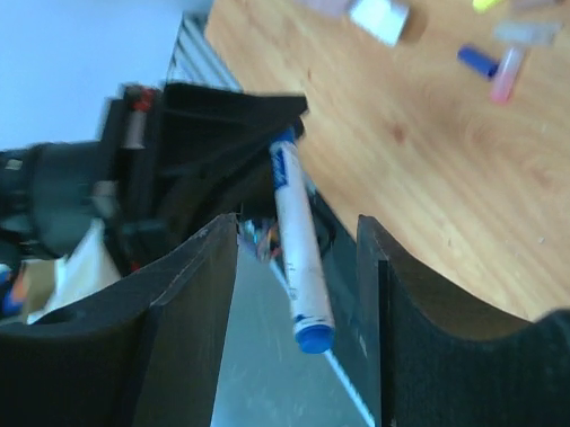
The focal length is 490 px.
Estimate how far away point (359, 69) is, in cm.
44.7
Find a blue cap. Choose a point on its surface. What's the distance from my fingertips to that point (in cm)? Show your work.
Where the fingertips would meet: pixel (296, 223), depth ≈ 14.9 cm
Blue cap: pixel (315, 337), depth ≈ 18.4 cm
Ahead = object depth − fingertip depth = 18.4 − 14.9 = 3.5 cm
Right of the fingertips ≈ 0.6 cm
Down from the fingertips ≈ 4.8 cm
Distance = √(ahead² + right² + down²) = √(3.5² + 0.6² + 4.8²) = 6.0 cm
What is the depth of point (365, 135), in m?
0.448
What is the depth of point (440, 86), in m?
0.382
